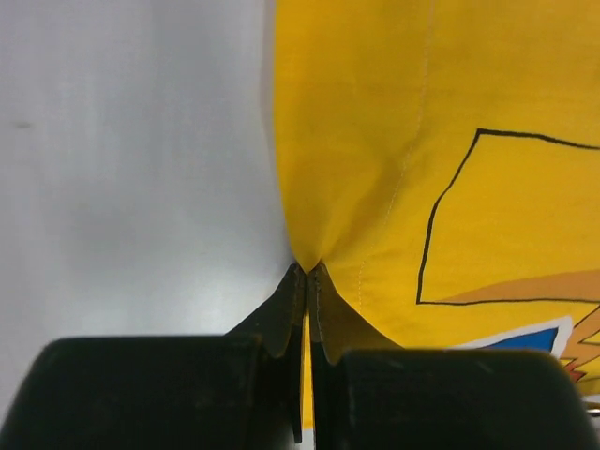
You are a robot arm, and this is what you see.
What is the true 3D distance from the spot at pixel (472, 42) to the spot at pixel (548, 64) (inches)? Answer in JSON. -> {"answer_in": 1.1}
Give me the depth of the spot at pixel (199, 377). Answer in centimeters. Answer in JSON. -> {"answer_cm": 3.2}
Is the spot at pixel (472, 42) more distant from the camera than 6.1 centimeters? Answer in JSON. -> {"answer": true}
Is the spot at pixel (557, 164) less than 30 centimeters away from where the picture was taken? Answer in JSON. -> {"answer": true}
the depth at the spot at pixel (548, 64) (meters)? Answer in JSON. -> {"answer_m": 0.116}
